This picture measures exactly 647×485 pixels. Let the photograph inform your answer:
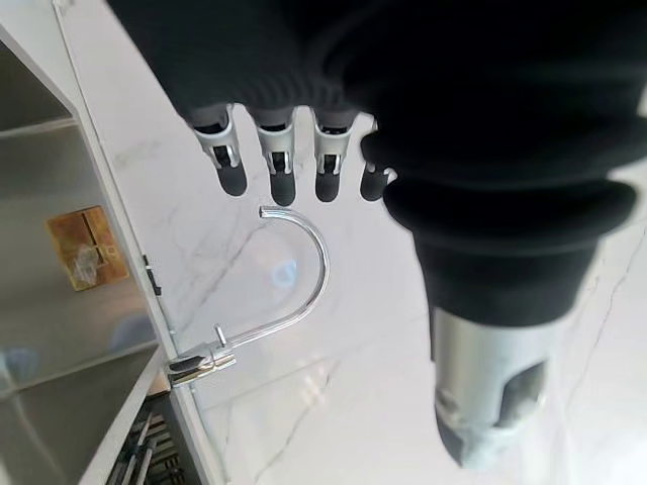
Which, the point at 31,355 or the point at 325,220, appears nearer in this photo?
the point at 31,355

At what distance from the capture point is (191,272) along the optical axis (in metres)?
0.591

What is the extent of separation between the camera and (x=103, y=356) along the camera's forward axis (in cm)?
45.3

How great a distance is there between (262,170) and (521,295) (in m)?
0.629

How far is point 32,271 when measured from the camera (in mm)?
423

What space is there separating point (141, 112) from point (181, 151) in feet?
0.294

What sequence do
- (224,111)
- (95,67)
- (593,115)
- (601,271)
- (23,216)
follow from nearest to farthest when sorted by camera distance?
1. (593,115)
2. (224,111)
3. (23,216)
4. (95,67)
5. (601,271)

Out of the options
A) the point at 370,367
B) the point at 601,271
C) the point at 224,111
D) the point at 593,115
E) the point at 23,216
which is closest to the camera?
the point at 593,115

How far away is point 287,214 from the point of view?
0.523 m

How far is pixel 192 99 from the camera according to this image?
0.259ft

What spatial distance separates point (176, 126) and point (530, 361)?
66.5 centimetres

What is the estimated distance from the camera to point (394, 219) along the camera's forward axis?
6.3cm

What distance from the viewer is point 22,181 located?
0.417 meters

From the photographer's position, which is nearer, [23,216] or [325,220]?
[23,216]

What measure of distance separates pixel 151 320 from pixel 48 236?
17.6 cm

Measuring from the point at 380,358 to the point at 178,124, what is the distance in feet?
2.090

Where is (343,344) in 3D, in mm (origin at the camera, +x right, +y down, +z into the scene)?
(29, 182, 696)

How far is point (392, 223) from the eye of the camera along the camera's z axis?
72.3 cm

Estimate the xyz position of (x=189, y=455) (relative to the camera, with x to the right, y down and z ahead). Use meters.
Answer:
(-0.199, 0.275, 0.448)

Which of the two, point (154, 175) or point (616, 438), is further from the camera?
point (616, 438)

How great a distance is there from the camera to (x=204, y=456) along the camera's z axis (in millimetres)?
567

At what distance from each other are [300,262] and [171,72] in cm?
59.1

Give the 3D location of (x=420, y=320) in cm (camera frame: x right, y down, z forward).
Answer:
(21.7, 14.2, 75.6)
